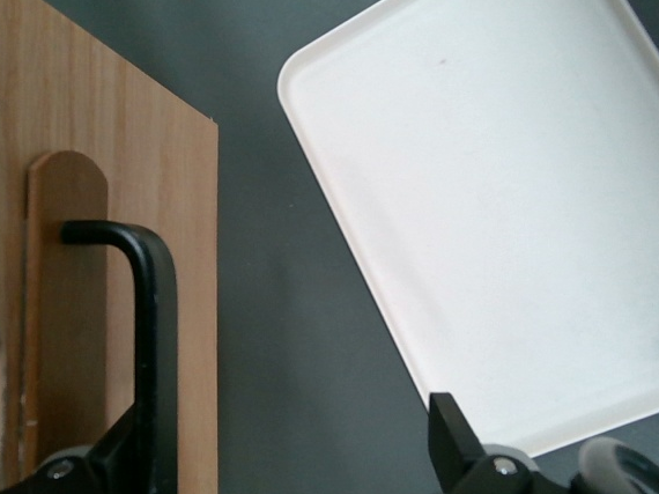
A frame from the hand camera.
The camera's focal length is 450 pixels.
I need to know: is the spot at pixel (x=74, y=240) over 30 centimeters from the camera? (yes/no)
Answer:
no
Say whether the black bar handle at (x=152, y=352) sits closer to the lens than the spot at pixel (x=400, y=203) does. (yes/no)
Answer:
yes
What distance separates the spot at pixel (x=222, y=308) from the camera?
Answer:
That's 41.5 centimeters.
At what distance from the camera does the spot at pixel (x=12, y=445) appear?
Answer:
Close to 12.2 centimeters.
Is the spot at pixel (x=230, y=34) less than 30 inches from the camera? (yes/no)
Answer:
yes
